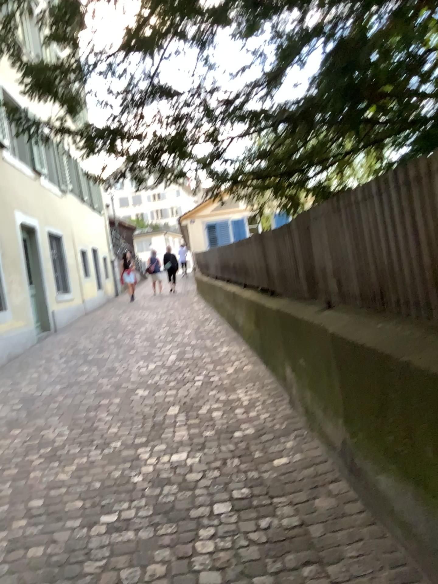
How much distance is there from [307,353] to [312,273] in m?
0.51

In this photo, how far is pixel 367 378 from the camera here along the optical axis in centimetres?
212

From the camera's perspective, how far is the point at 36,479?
3.06 metres

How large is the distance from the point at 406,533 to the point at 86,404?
3007mm

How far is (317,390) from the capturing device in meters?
2.94

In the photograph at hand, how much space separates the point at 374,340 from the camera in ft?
6.74

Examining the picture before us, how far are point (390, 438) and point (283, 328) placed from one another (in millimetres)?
1846

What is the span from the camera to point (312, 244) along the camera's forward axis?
10.1 feet

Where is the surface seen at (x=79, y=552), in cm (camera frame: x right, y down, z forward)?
(-63, 121, 220)

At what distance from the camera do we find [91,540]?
7.58 ft

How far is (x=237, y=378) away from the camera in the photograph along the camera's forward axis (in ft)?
14.8

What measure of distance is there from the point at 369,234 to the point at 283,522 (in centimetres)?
144

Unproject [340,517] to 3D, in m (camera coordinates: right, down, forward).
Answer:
(0.58, 1.11, 2.31)

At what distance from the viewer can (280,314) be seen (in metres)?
3.74

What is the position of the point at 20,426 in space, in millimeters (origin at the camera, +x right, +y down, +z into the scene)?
(-1599, 1142, 3928)

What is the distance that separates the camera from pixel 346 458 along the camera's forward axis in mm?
2521
